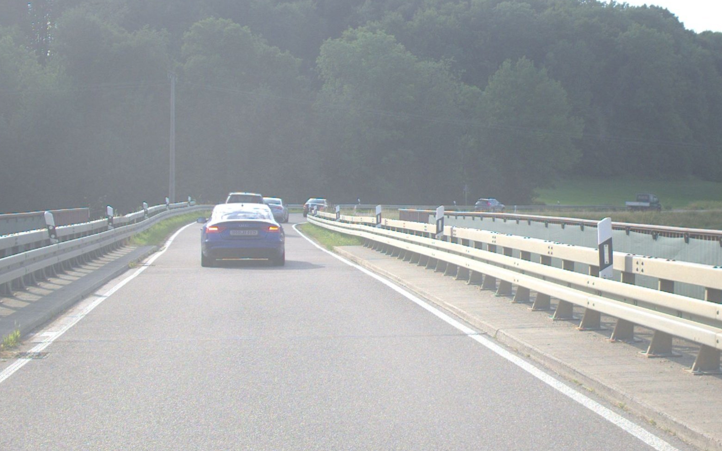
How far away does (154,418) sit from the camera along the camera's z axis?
1016cm

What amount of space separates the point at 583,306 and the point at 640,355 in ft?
14.7

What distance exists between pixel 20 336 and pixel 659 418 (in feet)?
25.3

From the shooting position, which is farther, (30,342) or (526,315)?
(526,315)

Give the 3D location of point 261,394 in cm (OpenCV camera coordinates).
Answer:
(-71, 121, 1136)

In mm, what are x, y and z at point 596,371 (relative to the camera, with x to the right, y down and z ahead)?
(1844, 1135, 12345)

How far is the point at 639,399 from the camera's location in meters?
10.8

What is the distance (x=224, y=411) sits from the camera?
1047 centimetres

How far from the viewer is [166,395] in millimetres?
11322

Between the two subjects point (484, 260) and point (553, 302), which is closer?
point (553, 302)

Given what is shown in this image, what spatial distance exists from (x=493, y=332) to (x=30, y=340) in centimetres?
465

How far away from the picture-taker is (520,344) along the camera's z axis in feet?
49.0

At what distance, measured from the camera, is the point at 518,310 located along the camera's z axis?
17.5 meters

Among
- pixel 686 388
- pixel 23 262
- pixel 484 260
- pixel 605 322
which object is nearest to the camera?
pixel 686 388

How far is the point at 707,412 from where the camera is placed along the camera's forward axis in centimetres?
951

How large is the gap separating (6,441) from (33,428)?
53cm

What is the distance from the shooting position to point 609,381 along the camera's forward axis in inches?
468

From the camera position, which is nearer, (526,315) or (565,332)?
(565,332)

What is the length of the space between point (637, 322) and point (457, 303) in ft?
17.2

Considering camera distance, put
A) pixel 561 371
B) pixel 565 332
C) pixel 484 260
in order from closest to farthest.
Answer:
pixel 561 371, pixel 565 332, pixel 484 260

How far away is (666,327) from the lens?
1337cm

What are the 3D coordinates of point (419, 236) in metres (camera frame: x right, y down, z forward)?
(1.15, 0.21, 31.16)

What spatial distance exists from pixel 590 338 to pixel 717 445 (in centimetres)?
539
